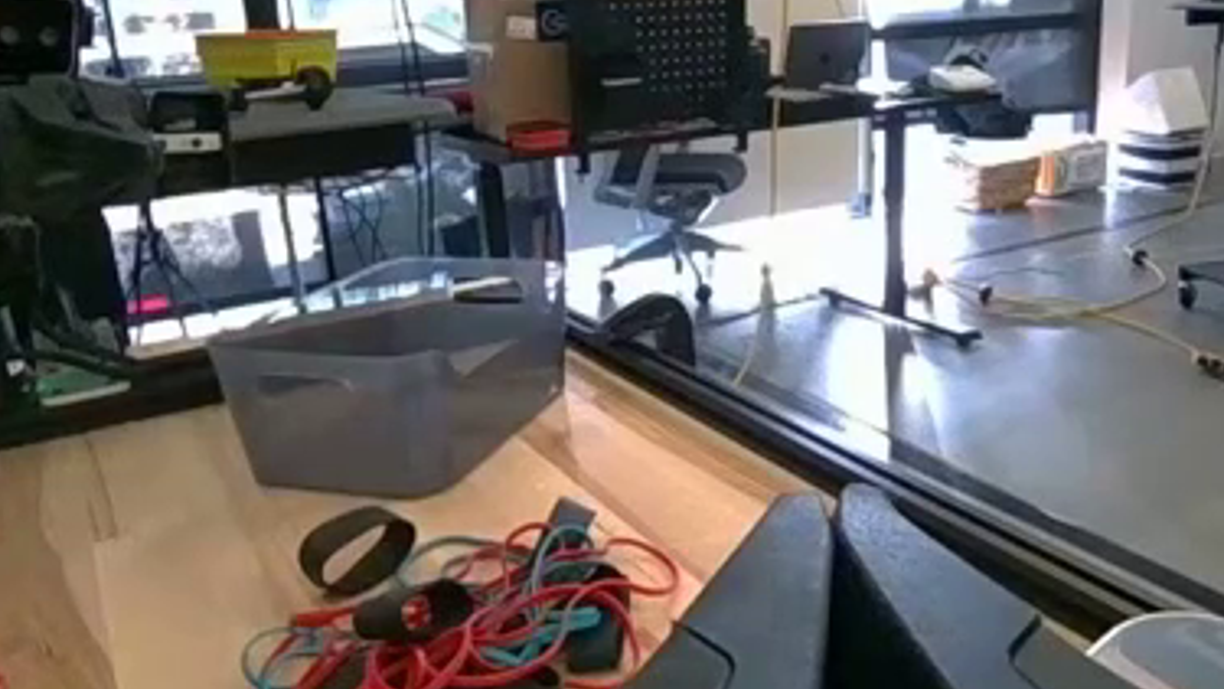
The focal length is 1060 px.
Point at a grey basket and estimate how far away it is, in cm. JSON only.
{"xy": [383, 386], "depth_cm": 52.7}
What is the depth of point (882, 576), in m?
0.083
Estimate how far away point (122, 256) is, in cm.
94.9
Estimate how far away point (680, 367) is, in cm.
69.1
